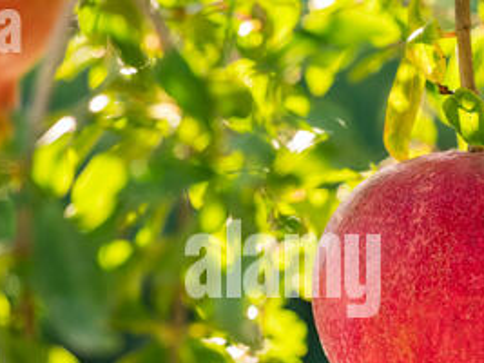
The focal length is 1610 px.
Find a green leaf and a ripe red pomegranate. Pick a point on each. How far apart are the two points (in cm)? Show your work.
Green leaf: at (69, 282), depth ≈ 40.7 cm
Ripe red pomegranate: at (474, 305), depth ≈ 47.8 cm
Difference in the image plane ≈ 11.1 cm
Depth difference = 47.8 - 40.7 = 7.1 cm
Total distance = √(difference in the image plane² + depth difference²) = √(11.1² + 7.1²) = 13.2 cm
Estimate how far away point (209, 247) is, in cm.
48.4
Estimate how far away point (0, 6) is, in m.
0.438
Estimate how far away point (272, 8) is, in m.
0.600
